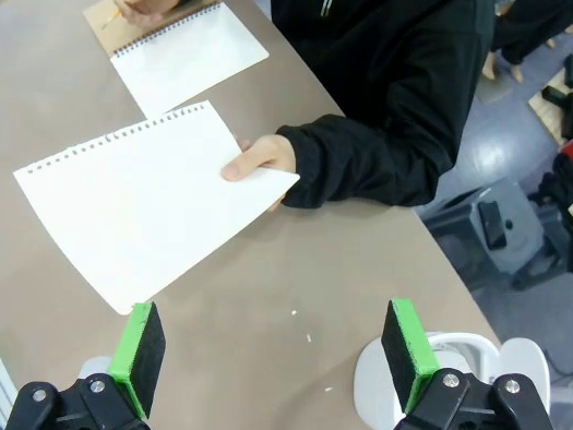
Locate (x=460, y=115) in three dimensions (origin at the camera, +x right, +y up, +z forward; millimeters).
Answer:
(220, 128, 463)

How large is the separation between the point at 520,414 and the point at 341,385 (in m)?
0.424

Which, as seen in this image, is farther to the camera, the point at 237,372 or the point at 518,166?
the point at 518,166

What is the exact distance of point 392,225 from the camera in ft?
1.743

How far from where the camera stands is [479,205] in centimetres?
110.4

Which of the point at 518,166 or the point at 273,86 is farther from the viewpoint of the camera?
the point at 518,166

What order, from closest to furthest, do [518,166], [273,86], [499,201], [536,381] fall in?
[536,381] < [273,86] < [499,201] < [518,166]

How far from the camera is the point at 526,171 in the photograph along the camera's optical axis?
1.675 m

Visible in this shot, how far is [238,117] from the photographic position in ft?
1.785

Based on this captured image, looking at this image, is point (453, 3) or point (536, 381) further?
point (453, 3)

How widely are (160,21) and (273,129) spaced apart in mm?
271

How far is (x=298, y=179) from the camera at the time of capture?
38.6 cm

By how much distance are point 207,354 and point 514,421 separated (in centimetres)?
42.6

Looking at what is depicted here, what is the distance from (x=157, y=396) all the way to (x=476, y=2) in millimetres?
613

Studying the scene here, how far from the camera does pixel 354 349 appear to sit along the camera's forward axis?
479 millimetres

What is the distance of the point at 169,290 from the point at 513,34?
181.8 centimetres

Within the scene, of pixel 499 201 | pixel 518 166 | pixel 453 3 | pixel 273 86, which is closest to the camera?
pixel 453 3

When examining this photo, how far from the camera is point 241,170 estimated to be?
14.75 inches

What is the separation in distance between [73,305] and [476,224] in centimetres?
106.7

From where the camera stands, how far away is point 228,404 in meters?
0.441

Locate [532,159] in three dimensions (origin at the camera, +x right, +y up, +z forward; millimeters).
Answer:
(1218, 278, 1701)

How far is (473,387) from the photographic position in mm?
90

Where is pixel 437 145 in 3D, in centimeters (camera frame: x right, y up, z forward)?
(19.5, 9.0, 48.5)
